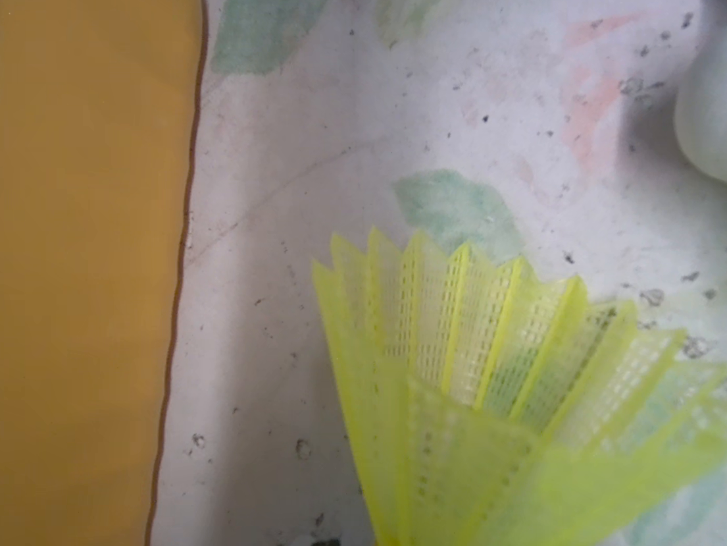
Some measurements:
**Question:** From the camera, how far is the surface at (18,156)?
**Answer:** The depth is 9.0 centimeters.

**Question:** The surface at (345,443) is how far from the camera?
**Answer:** Depth: 11.1 centimeters.

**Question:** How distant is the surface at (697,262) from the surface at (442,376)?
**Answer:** I'd say 5.8 centimeters.

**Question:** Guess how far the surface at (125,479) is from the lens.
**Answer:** Its depth is about 11.9 centimeters.

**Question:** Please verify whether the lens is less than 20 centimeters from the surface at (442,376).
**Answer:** Yep.

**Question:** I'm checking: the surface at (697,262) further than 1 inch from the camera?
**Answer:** Yep.

